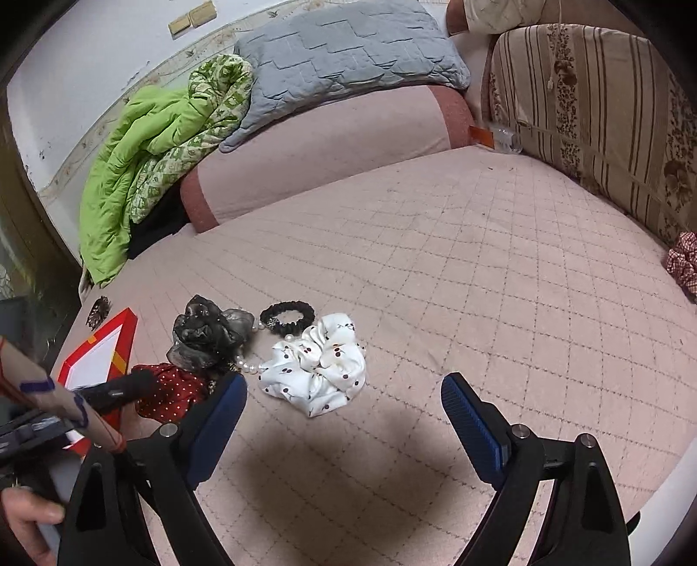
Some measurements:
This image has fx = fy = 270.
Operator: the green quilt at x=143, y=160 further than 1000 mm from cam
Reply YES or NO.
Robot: NO
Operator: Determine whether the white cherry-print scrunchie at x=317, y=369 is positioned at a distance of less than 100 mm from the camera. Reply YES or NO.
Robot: NO
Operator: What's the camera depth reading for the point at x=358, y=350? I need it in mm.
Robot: 190 mm
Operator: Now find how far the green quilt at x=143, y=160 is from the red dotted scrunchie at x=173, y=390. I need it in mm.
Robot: 783 mm
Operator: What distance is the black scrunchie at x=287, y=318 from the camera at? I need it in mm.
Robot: 285 mm
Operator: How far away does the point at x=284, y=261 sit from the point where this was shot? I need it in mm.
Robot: 368 mm
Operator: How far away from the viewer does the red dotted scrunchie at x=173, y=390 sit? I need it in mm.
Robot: 182 mm
